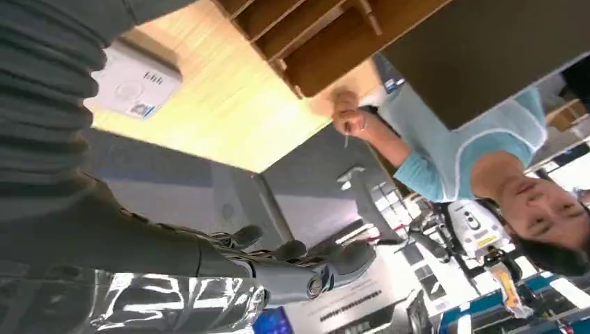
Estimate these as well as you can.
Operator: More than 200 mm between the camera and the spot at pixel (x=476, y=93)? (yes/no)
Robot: Yes
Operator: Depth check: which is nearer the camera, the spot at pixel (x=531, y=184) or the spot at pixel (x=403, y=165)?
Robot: The spot at pixel (x=531, y=184).
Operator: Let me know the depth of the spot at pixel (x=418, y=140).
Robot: Maybe 934 mm.
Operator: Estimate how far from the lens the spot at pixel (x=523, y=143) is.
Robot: It's roughly 810 mm from the lens.
